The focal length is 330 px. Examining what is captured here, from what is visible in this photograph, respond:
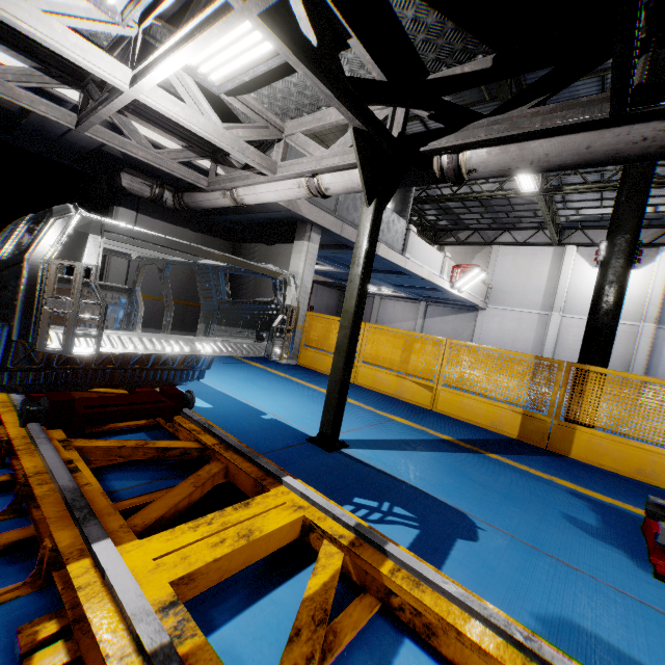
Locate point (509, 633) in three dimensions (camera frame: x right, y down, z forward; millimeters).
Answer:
(793, 1346, 1488)

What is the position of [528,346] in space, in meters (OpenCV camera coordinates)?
(11.80, 0.85, 20.03)

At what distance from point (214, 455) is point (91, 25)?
13.6 ft

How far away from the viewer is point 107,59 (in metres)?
3.26

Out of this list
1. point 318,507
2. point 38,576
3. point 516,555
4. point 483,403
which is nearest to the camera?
point 38,576

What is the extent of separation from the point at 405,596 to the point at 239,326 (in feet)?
8.49

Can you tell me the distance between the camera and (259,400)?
5.17m

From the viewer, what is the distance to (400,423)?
5.41 metres

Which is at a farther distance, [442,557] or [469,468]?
[469,468]

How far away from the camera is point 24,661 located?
3.98ft

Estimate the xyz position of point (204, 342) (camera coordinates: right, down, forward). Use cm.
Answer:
(-96, 7, 250)

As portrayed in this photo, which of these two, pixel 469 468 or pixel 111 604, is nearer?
pixel 111 604

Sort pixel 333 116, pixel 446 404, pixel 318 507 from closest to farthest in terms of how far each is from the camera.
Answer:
pixel 318 507 → pixel 333 116 → pixel 446 404

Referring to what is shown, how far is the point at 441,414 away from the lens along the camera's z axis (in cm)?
661

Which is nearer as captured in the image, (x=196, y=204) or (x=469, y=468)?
(x=469, y=468)

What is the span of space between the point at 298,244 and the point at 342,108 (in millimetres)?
5927

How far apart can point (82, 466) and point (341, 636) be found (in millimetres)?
1889

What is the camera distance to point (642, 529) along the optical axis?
308 centimetres

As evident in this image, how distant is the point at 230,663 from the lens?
139 centimetres

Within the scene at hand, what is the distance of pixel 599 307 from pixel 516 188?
491 inches

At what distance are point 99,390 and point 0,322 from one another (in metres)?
1.74

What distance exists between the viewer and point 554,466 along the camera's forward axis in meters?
4.75

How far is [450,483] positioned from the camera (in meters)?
3.52
